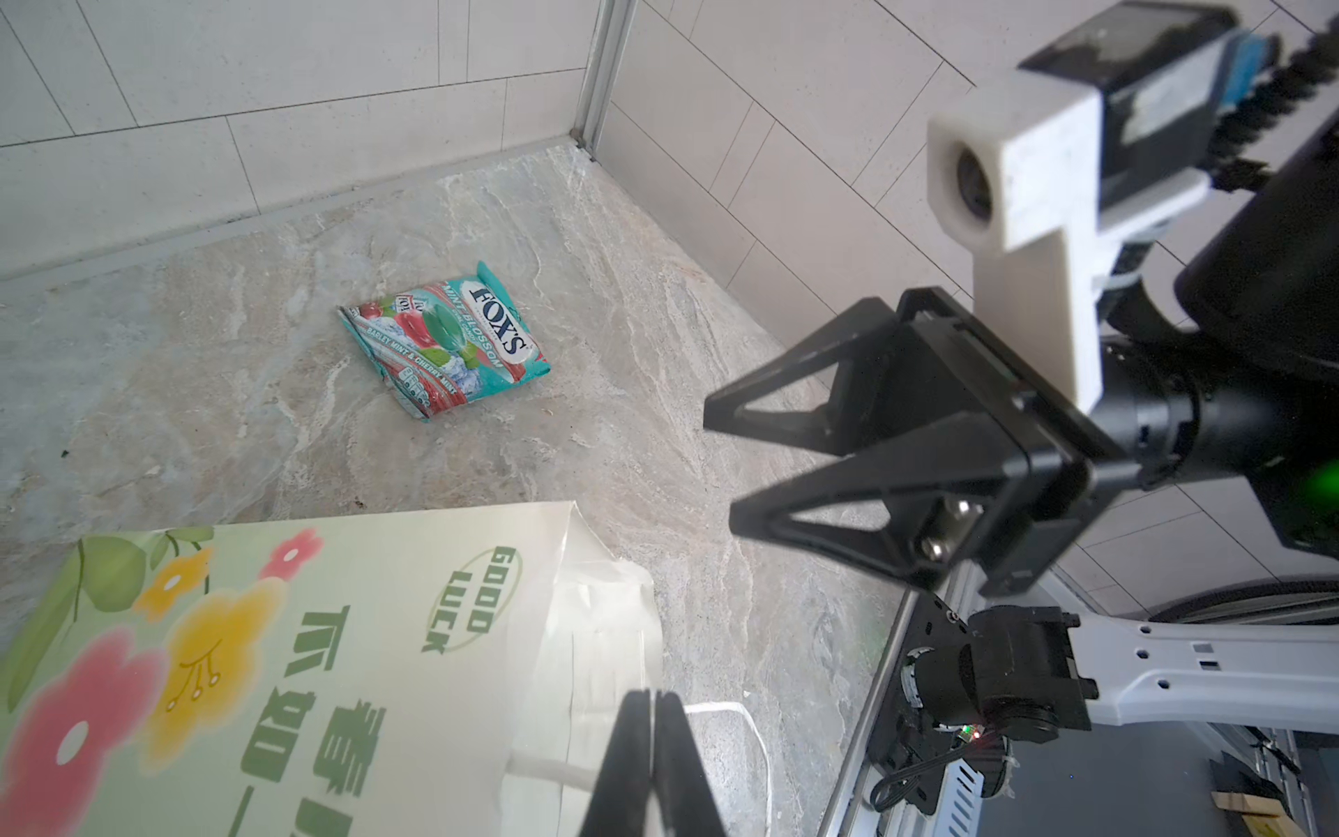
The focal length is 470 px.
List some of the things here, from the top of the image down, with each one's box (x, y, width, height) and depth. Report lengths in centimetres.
- teal candy bag: [339, 262, 211, 159], 41.4 cm
- floral paper gift bag: [0, 503, 584, 334], 13.4 cm

